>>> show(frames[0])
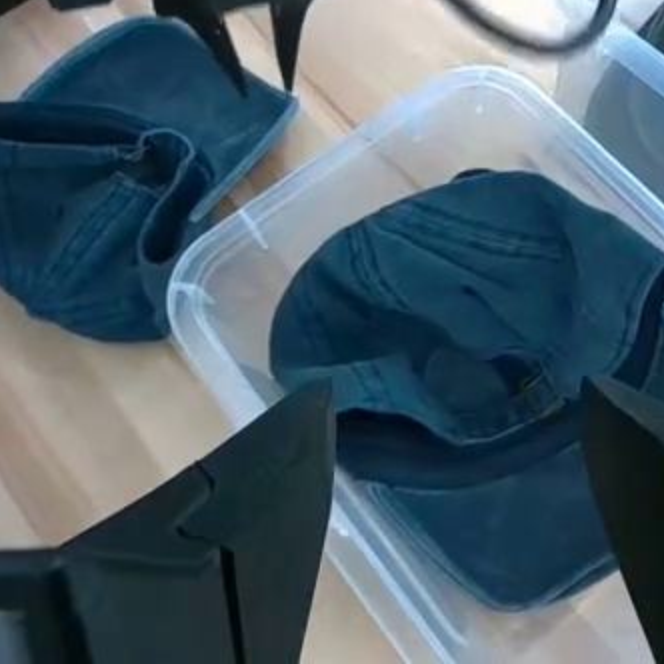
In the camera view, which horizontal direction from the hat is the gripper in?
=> Left
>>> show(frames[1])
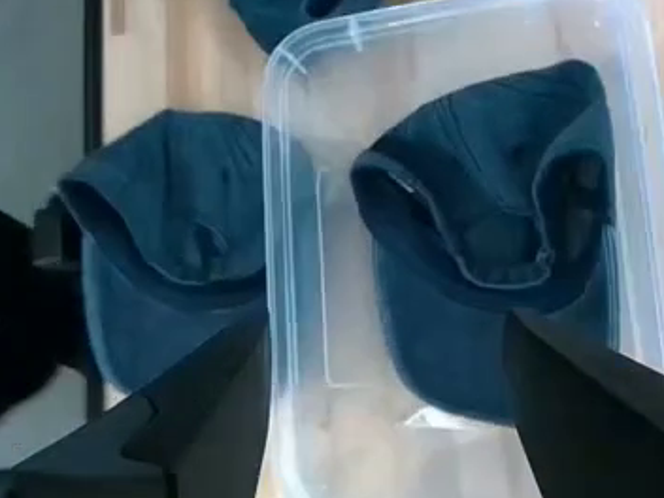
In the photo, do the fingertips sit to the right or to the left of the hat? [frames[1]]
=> Right
